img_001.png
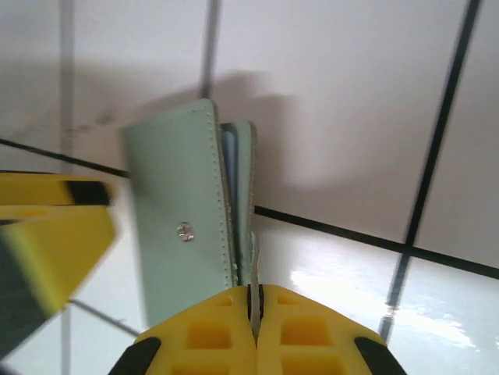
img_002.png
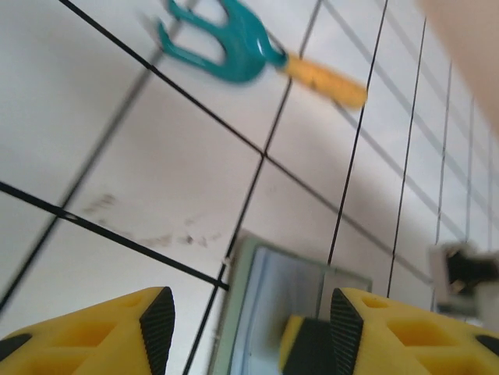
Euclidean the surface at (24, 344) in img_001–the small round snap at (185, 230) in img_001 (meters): 0.228
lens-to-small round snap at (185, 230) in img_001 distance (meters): 0.132
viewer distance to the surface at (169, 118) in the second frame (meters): 0.192
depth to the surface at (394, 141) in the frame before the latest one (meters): 0.116
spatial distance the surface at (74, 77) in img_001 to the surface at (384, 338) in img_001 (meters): 0.212
